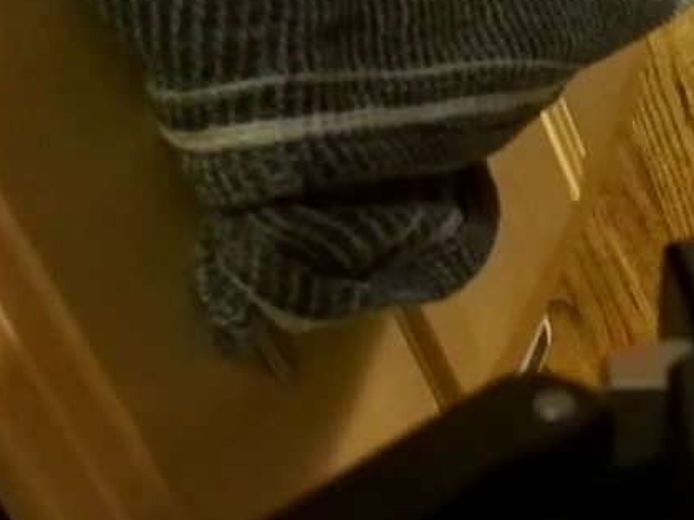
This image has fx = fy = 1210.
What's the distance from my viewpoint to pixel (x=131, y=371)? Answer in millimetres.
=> Depth: 231mm.
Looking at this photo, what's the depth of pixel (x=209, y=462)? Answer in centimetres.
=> Its depth is about 24.4cm.
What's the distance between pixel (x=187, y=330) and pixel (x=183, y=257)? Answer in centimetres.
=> Roughly 1.6cm in a straight line.
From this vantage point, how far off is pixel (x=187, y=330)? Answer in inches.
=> 9.8in, roughly.
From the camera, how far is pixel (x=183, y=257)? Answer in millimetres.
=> 255mm, roughly.
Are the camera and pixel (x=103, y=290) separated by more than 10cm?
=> yes
